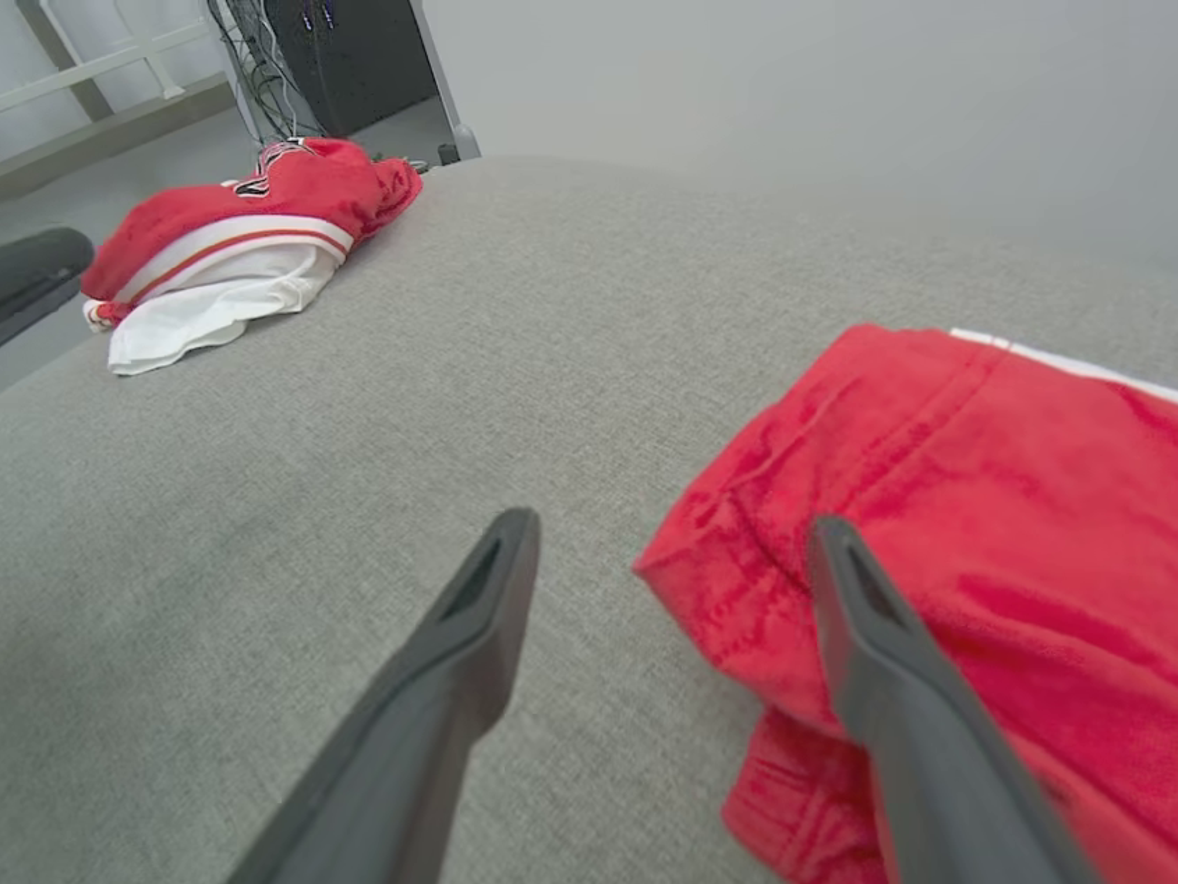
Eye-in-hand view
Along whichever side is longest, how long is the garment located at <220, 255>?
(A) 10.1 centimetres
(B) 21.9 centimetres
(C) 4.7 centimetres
B
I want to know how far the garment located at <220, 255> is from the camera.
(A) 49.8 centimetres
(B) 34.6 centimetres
B
